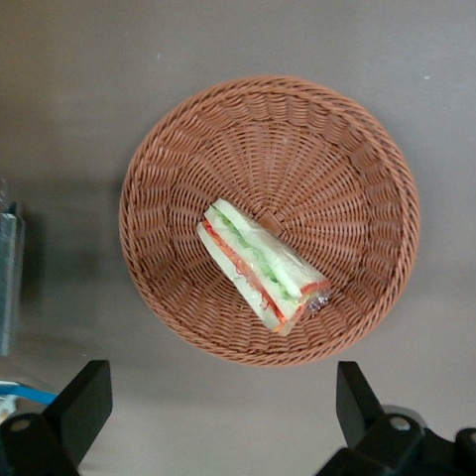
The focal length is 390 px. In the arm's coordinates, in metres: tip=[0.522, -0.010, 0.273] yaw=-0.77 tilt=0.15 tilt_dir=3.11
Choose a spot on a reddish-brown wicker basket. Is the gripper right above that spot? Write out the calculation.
Reddish-brown wicker basket: pixel (175, 130)
Spot straight below the gripper: (264, 242)
Offset right in the picture: about -0.086 m
Offset up in the picture: about 0.102 m
Picture right, in the arm's axes = (cos(yaw), sin(yaw)) = (cos(-0.77), sin(-0.77)) = (0.718, -0.696)
Picture up, in the arm's axes = (-sin(yaw), cos(yaw)) = (0.696, 0.718)
Move = offset right * picture right + offset up * picture up = -0.086 * (0.718, -0.696) + 0.102 * (0.696, 0.718) = (0.009, 0.133) m
Target = tip + move = (0.522, -0.010) + (0.009, 0.133) = (0.531, 0.123) m
Length of the move = sqrt(0.009^2 + 0.133^2) = 0.133 m
Lined up (within 0.02 m)? 0.133 >= 0.02, so no
